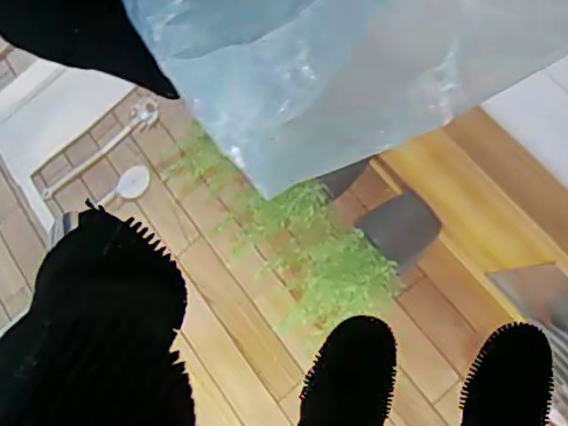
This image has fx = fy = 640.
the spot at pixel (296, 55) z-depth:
191 millimeters
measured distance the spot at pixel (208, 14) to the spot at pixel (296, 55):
32 millimeters
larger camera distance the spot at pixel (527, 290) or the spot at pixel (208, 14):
the spot at pixel (527, 290)
